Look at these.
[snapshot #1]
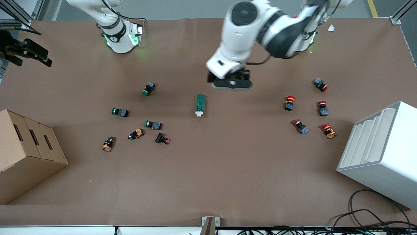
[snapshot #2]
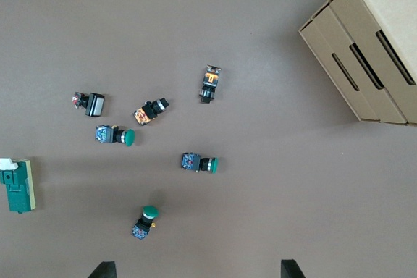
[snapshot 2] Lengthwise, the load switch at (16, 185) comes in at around 12.8 centimetres.
